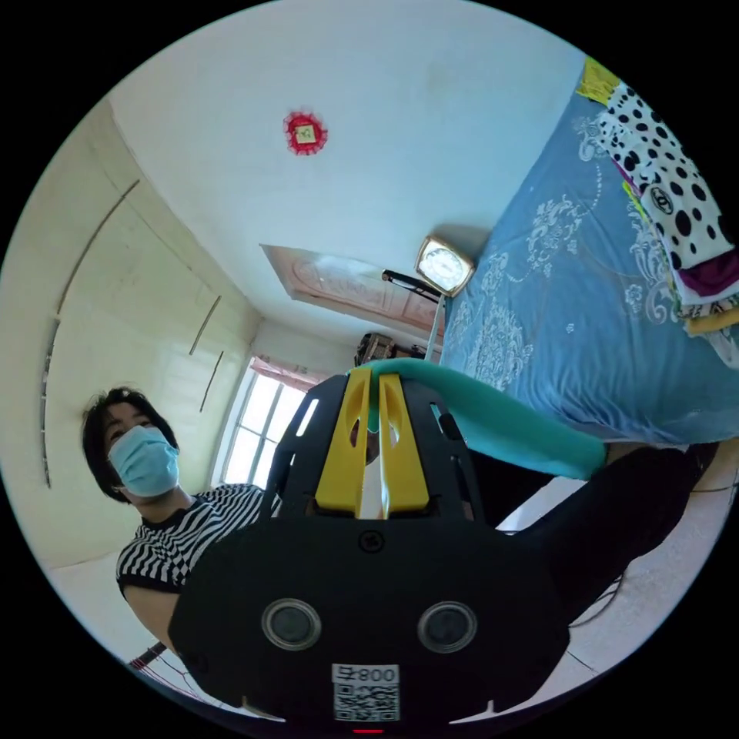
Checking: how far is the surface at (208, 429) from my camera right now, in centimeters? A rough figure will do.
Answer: Maybe 298 centimeters.
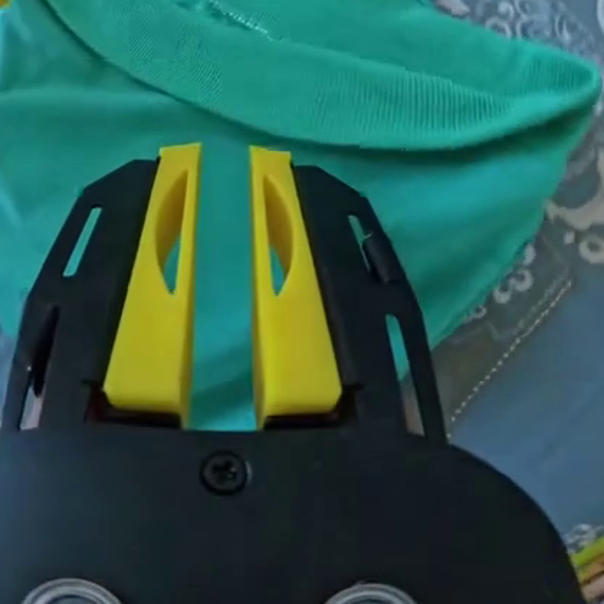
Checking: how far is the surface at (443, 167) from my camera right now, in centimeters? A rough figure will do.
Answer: Maybe 20 centimeters.
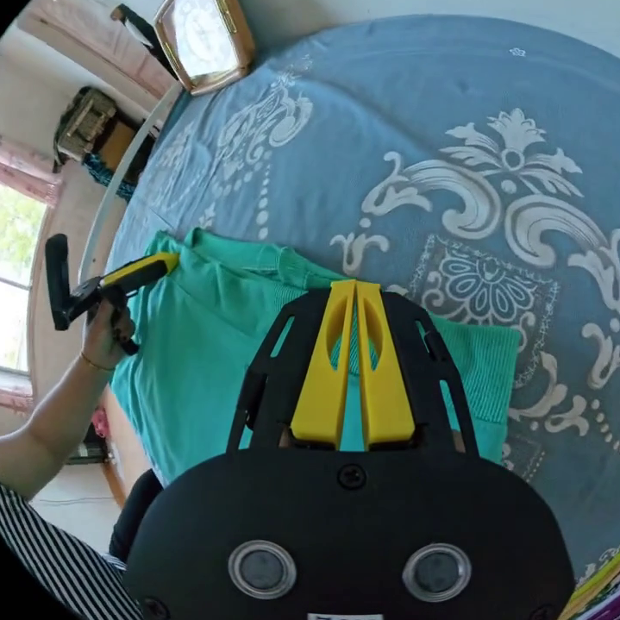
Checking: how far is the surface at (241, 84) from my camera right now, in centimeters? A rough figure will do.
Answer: Maybe 43 centimeters.
